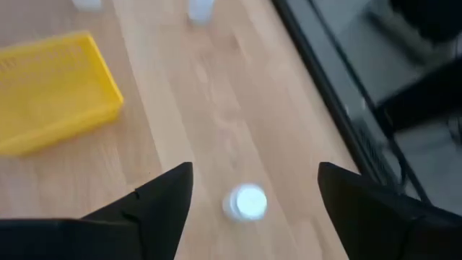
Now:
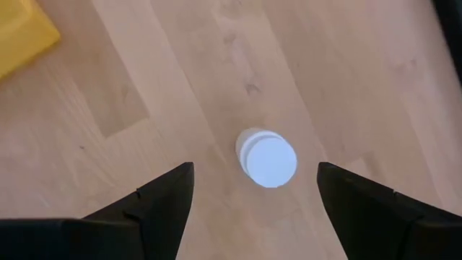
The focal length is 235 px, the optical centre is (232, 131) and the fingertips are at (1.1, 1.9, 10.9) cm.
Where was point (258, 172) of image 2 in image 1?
[245, 206]
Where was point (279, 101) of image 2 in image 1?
[252, 174]
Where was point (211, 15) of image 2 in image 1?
[213, 118]
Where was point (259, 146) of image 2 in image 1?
[244, 192]
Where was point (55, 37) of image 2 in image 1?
[117, 104]
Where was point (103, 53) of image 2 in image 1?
[141, 131]
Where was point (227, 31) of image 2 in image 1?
[222, 128]
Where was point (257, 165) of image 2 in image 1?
[245, 201]
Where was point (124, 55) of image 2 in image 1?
[155, 134]
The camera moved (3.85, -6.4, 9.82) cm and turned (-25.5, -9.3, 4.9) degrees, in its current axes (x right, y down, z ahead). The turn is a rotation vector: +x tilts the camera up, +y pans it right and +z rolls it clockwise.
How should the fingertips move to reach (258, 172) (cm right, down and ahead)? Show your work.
Match in image 1: (245, 206)
Lens distortion: small
Corrected for the turn = (245, 206) rotated by (25.5, 9.3, -4.9) degrees = (285, 96)
Parallax in y = 96 − 172 = -76 px
Pixels from centre = 96 − 131 = -35 px
Depth = (focal length × move down − pixels from centre × move ahead) / parallax = (235 × (-6.4) − (-35) × 9.82) / (-76) = (-1504 − (-343.7)) / (-76) = -1160.3 / (-76) = 15.3 cm
Right of the camera = (x − centre x) × depth / focal length = (258 − 232) × 15.3 / 235 = 1.7 cm
Down from the camera = (y − centre y) × depth / focal length = (172 − 131) × 15.3 / 235 = 2.7 cm
Offset = (right, down, depth) − fingertips = (1.7, 2.7, 15.3) − (1.1, 1.9, 10.9) = (0.6, 0.8, 4.4) cm
Between the fingers? no
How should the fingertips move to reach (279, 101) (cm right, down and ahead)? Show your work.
Match in image 1: (252, 174)
Lens distortion: small
Corrected for the turn = (252, 174) rotated by (25.5, 9.3, -4.9) degrees = (292, 63)
Parallax in y = 63 − 101 = -38 px
Pixels from centre = 63 − 131 = -68 px
Depth = (focal length × move down − pixels from centre × move ahead) / parallax = (235 × (-6.4) − (-68) × 9.82) / (-38) = (-1504 − (-667.76)) / (-38) = -836.24 / (-38) = 22.0 cm
Right of the camera = (x − centre x) × depth / focal length = (279 − 232) × 22.0 / 235 = 4.4 cm
Down from the camera = (y − centre y) × depth / focal length = (101 − 131) × 22.0 / 235 = -2.8 cm
Offset = (right, down, depth) − fingertips = (4.4, -2.8, 22.0) − (1.1, 1.9, 10.9) = (3.3, -4.7, 11.1) cm
Between the fingers? no
